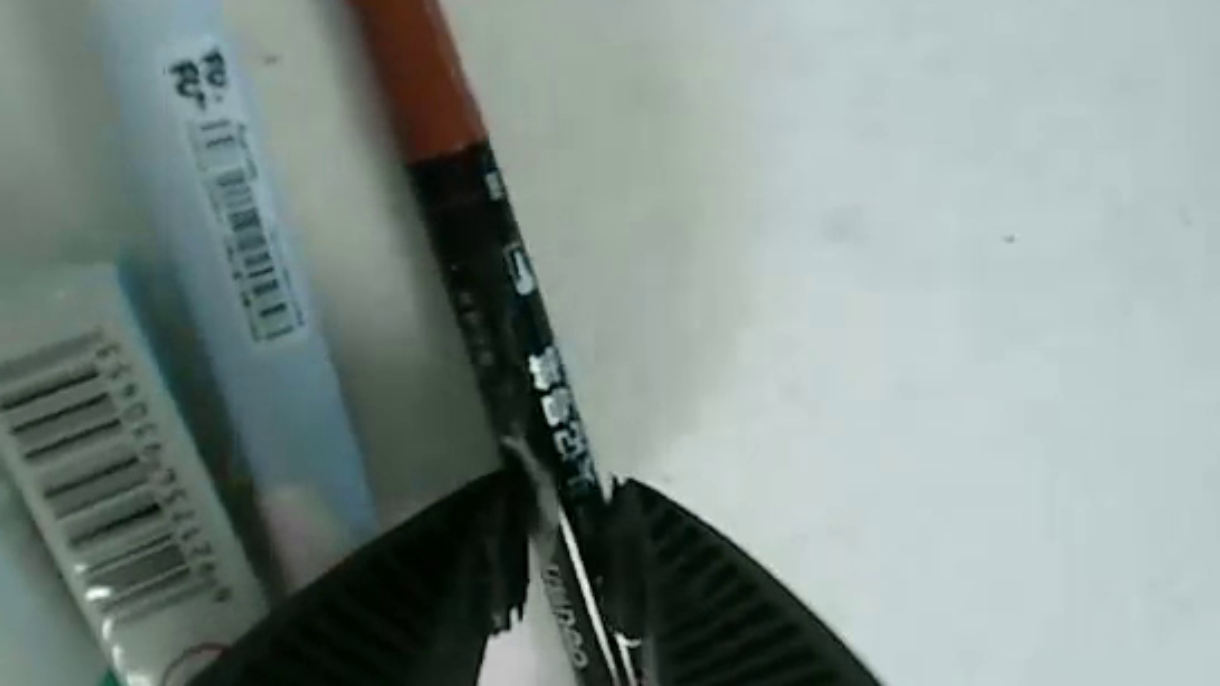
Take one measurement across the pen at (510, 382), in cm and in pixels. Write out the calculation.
Actual size ≈ 1.2 cm
Opposite edges: (481, 392), (561, 365)
Size in the image = √((561 - 481)² + (392 - 365)²) = 84 px
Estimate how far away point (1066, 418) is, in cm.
17.6
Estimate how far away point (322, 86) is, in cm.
12.6
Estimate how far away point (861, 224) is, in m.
0.154
